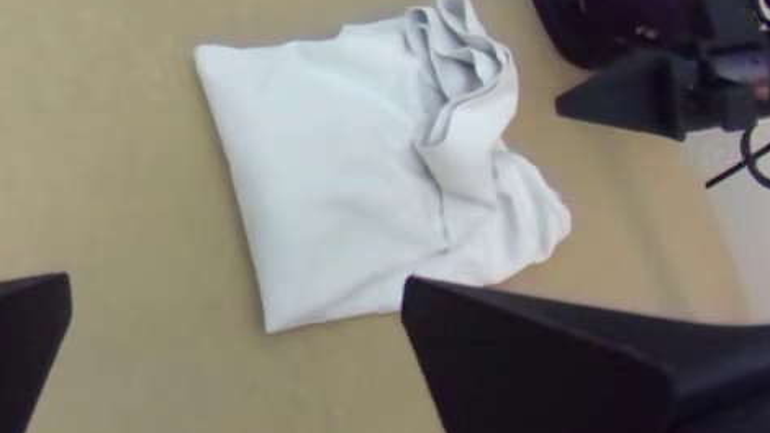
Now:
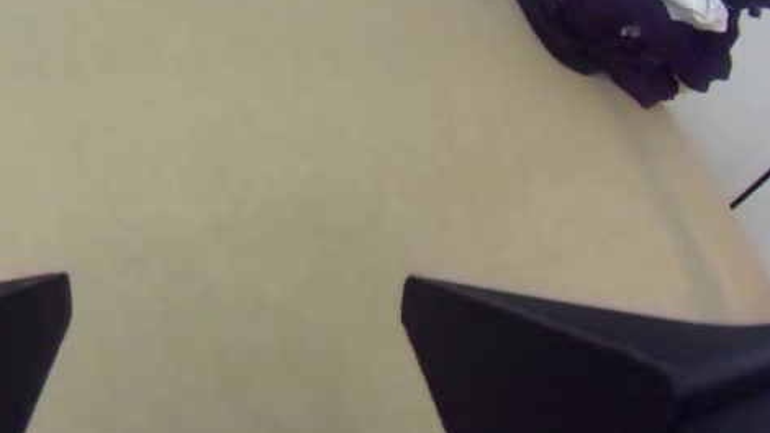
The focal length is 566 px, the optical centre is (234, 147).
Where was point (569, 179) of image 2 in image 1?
[567, 203]
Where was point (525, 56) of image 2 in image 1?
[531, 51]
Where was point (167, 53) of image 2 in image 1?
[146, 79]
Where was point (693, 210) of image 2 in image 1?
[682, 222]
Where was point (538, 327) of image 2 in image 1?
on the gripper
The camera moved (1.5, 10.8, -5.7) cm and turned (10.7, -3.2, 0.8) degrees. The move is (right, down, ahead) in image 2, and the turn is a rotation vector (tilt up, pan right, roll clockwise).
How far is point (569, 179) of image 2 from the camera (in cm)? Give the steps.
Same point in image 1: (567, 203)
Lens distortion: too large to triangulate
Depth ≈ 52.1 cm
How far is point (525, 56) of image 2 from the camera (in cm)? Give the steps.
Same point in image 1: (531, 51)
Lens distortion: too large to triangulate
Depth ≈ 64.6 cm
